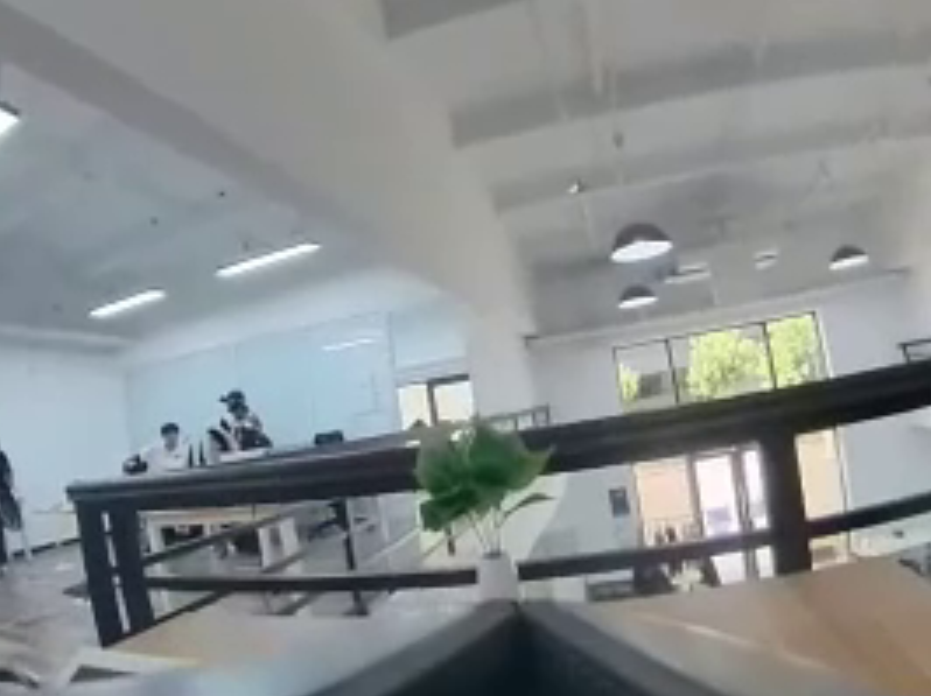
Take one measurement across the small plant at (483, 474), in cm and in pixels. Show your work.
Actual span ≈ 11.4 cm
Endpoints: (461, 525), (502, 432)
Span in the image = sqrt((502 - 461)^2 + (525 - 432)^2) = 102 px
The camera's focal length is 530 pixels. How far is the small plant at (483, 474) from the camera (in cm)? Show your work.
Depth = focal length * actual span / span in the image = 530 * 11.4 / 102 = 59.2 cm
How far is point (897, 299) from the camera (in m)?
5.780
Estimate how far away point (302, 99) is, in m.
2.277
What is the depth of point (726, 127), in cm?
485.8
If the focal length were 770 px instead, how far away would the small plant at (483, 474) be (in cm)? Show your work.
Depth = focal length * actual span / span in the image = 770 * 11.4 / 102 = 86.1 cm
